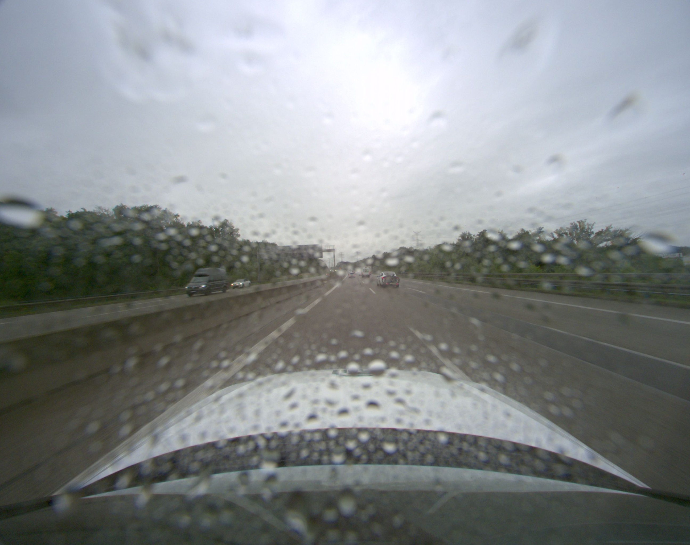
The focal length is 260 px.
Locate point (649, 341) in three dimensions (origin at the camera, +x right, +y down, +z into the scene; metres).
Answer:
(6.11, 1.42, 5.27)

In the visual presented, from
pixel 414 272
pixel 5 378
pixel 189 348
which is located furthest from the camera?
pixel 414 272

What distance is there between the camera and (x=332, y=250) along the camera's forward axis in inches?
2544

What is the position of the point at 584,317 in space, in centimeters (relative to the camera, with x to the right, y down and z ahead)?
(720, 140, 792)

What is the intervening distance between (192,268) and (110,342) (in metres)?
80.3

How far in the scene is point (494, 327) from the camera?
6.80 meters

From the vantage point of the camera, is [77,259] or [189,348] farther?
[77,259]

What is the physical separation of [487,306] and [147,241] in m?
91.8

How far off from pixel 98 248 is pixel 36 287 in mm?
21770

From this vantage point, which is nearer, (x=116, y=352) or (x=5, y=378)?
(x=5, y=378)

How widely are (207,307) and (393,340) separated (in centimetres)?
555

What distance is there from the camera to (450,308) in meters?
10.4

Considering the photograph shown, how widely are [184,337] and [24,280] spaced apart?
108900 millimetres

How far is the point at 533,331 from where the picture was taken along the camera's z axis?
6287 mm

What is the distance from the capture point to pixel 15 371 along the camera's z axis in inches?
129

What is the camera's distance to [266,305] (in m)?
12.3

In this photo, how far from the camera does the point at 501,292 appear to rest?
1719 cm

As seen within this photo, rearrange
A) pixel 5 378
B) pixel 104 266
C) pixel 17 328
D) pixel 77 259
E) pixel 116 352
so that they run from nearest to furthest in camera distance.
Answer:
pixel 5 378 < pixel 116 352 < pixel 17 328 < pixel 104 266 < pixel 77 259

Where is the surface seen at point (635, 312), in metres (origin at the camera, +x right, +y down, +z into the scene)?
(9.46, 1.37, 8.56)

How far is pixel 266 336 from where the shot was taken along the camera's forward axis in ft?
20.8

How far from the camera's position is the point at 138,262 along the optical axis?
238 feet

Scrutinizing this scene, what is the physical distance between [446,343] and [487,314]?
443 centimetres
